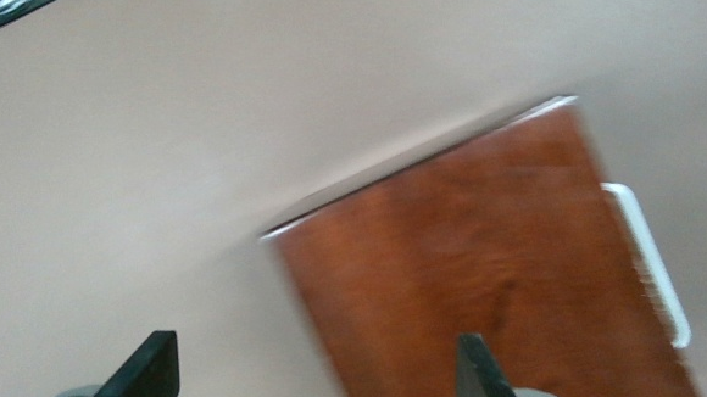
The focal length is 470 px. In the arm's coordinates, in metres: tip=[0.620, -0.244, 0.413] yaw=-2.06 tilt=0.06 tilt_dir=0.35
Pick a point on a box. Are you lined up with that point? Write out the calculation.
Box: at (501, 284)
Going straight down, the gripper lands at: (346, 246)
Error right in the image ≈ 0.121 m
Error up in the image ≈ -0.031 m
Image right, in the arm's axes = (cos(yaw), sin(yaw)) = (cos(-2.06), sin(-2.06)) = (-0.470, -0.883)
Image up, in the arm's axes = (-sin(yaw), cos(yaw)) = (0.883, -0.470)
Move = error right × image right + error up × image up = 0.121 × (-0.470, -0.883) + (-0.031) × (0.883, -0.470) = (-0.084, -0.092) m
Goal = tip + move = (0.620, -0.244) + (-0.084, -0.092) = (0.536, -0.336) m
Distance to move = √((-0.084)² + (-0.092)²) = 0.125 m
Lined up (within 0.02 m)? 0.125 ≥ 0.02, so no
